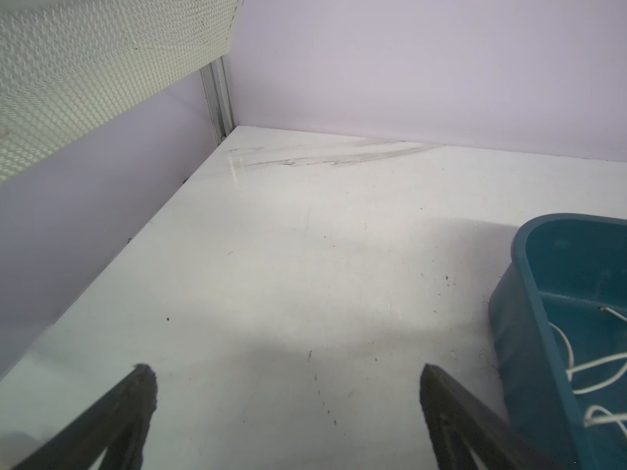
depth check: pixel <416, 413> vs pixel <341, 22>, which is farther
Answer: Pixel <341, 22>.
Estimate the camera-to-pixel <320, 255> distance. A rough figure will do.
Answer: 0.24 m.
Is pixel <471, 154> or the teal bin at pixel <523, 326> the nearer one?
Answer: The teal bin at pixel <523, 326>.
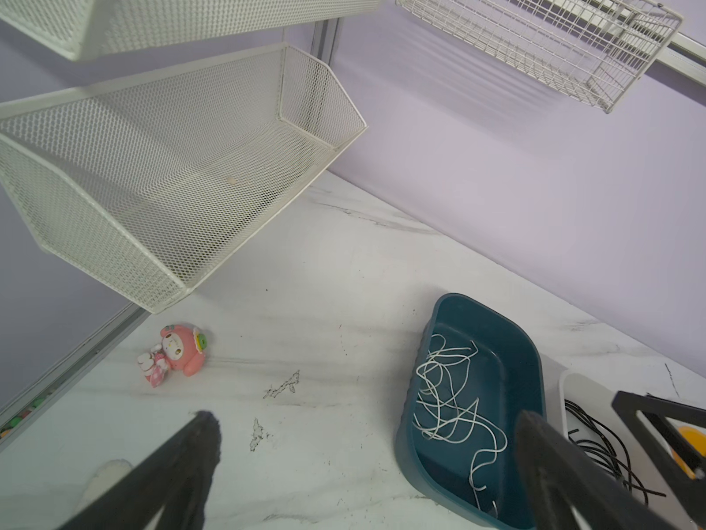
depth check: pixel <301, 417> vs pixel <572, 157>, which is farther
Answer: Pixel <572, 157>.
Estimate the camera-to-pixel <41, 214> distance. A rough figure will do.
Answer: 0.21 m.
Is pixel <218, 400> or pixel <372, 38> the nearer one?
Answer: Pixel <218, 400>.
